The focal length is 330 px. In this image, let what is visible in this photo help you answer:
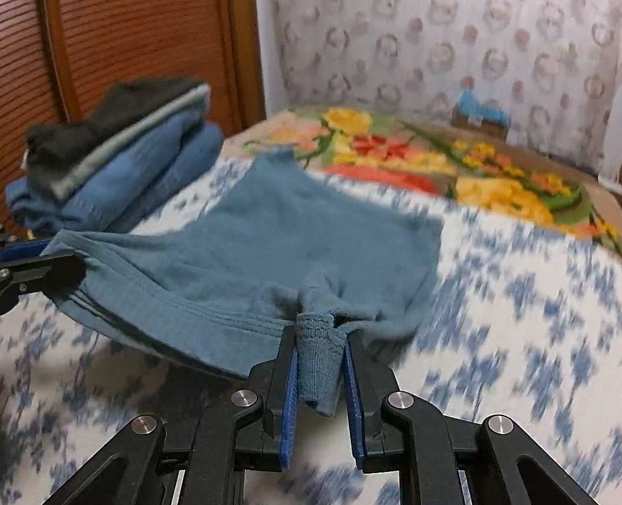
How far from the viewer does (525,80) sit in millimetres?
1341

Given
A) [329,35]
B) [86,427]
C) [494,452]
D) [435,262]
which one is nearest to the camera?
[494,452]

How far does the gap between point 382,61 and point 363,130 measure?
2.895ft

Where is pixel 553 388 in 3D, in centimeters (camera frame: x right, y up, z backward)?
(16.7, -9.5, -16.7)

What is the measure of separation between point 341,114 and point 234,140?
0.468 metres

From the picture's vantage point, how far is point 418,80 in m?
1.670

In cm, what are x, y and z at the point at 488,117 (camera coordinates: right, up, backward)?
(95.1, 72.6, -147.2)

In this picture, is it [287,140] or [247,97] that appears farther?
[247,97]

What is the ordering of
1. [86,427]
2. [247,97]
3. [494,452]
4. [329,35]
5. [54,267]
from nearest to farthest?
[494,452]
[54,267]
[86,427]
[247,97]
[329,35]

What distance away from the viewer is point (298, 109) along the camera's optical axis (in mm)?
1334

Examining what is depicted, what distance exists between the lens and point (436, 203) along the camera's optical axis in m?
0.331

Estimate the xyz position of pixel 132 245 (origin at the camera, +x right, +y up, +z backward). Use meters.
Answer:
(-0.107, 0.004, -0.176)

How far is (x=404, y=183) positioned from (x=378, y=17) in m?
1.333

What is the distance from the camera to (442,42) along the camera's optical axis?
4.794ft

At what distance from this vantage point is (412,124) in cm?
120.3

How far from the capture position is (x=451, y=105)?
1.677m

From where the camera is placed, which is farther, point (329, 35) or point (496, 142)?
point (329, 35)

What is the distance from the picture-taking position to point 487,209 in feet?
2.570

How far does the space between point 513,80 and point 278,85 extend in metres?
1.544

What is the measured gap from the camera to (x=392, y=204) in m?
0.332

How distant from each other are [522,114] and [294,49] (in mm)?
1485

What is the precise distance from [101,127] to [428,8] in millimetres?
1855

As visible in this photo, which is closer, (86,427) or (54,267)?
(54,267)
